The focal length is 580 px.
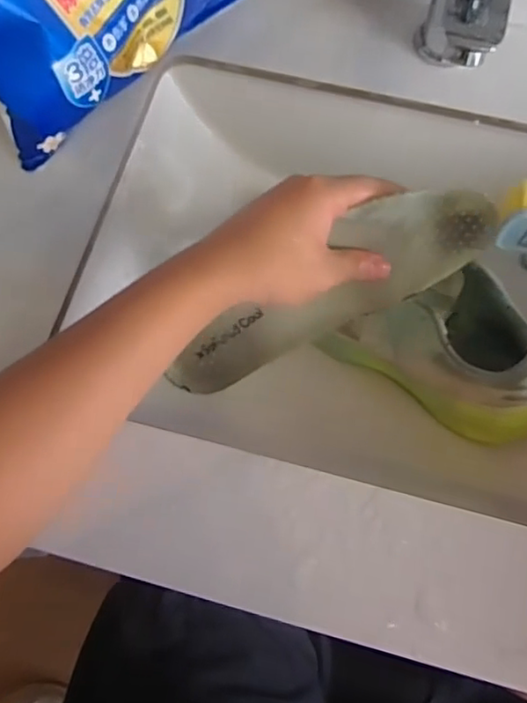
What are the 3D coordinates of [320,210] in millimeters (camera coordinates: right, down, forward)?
(35, -86, 356)

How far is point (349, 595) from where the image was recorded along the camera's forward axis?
1.124 feet

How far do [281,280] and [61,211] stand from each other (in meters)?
0.189

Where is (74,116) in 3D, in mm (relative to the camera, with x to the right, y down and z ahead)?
(-137, -170, 423)

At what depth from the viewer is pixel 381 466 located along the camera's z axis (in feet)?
1.700

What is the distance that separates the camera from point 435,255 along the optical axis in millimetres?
403

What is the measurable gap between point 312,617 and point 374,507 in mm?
74

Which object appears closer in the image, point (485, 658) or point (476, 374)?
point (485, 658)

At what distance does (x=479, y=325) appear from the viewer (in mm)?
473

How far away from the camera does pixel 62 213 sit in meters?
0.436

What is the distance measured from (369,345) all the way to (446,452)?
0.376 feet

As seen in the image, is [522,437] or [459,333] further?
[459,333]

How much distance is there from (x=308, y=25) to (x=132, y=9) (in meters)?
0.147

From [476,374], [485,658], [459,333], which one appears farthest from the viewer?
[459,333]

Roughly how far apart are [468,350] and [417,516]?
180 mm

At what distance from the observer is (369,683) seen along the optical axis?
0.660 metres

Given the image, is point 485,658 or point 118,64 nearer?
point 485,658

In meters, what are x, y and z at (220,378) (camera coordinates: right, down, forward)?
(-0.035, 0.022, 0.475)

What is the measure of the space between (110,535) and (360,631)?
160mm

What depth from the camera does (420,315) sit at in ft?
1.408

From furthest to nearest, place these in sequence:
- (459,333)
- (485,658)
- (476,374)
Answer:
(459,333)
(476,374)
(485,658)

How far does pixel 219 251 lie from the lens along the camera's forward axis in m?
0.355

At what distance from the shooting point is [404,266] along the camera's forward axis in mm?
409
